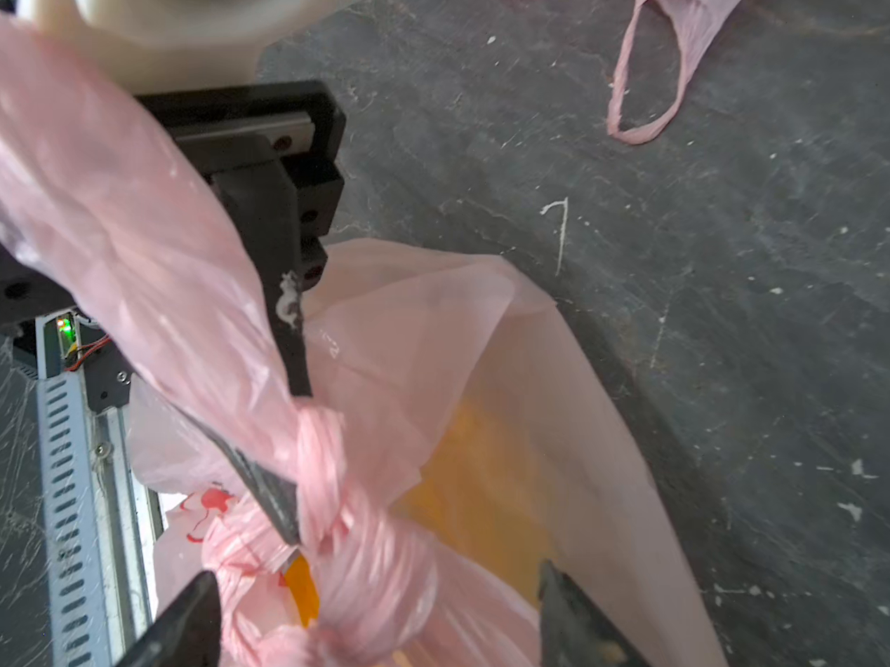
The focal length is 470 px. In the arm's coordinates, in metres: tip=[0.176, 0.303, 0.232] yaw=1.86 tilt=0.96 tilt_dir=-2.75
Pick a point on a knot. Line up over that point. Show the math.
Knot: at (372, 594)
Where the gripper would land: (390, 591)
Offset right in the image ≈ -0.003 m
Offset up in the image ≈ -0.001 m
Image right, in the arm's axes = (cos(yaw), sin(yaw)) = (cos(1.86), sin(1.86)) = (-0.285, 0.958)
Image up, in the arm's axes = (-sin(yaw), cos(yaw)) = (-0.958, -0.285)
Move = offset right × image right + offset up × image up = -0.003 × (-0.285, 0.958) + (-0.001) × (-0.958, -0.285) = (0.002, -0.003) m
New position = tip + move = (0.176, 0.303) + (0.002, -0.003) = (0.178, 0.300) m
Distance to move = √(0.002² + (-0.003)²) = 0.004 m
Lined up before moving (within 0.02 m)? 0.004 < 0.02, so yes
